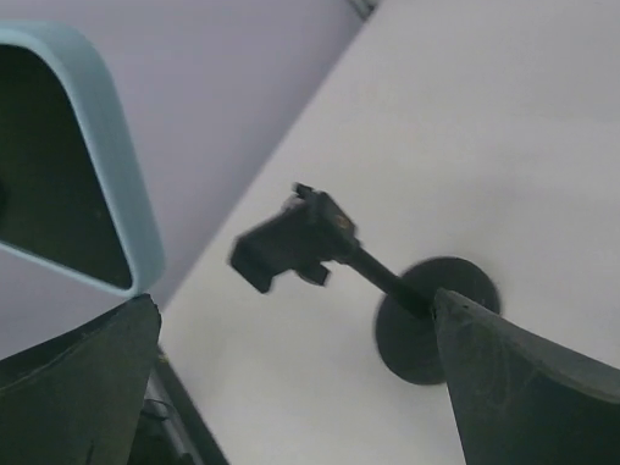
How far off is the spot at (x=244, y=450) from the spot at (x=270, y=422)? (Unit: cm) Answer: Approximately 3.9 cm.
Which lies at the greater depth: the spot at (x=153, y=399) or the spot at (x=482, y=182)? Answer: The spot at (x=153, y=399).
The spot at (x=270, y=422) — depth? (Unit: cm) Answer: Depth: 46.4 cm.
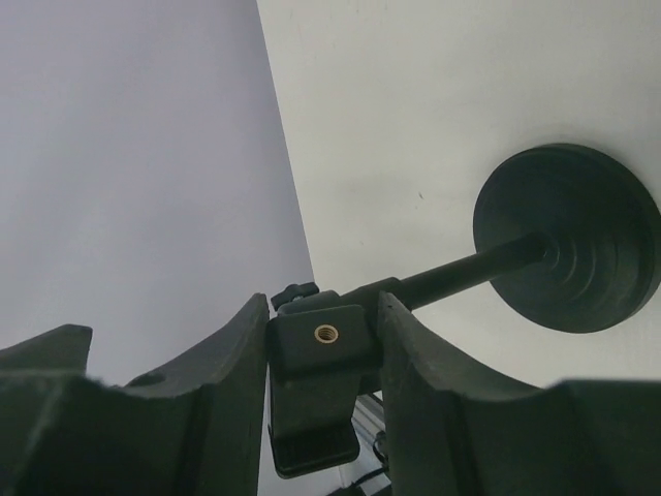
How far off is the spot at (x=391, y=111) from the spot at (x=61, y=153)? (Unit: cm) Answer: Approximately 46.3 cm.
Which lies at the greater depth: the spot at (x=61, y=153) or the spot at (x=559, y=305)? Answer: The spot at (x=61, y=153).
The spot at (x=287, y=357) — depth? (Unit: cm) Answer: Depth: 12.2 cm.
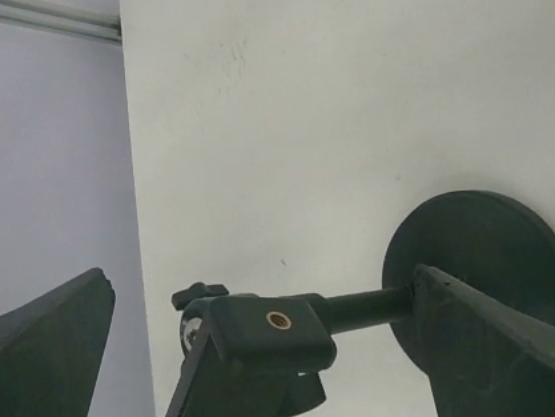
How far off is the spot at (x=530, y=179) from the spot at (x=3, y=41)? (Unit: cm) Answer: Approximately 71.4 cm.
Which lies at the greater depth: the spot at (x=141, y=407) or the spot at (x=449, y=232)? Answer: The spot at (x=141, y=407).
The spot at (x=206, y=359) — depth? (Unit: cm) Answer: Depth: 14.8 cm.
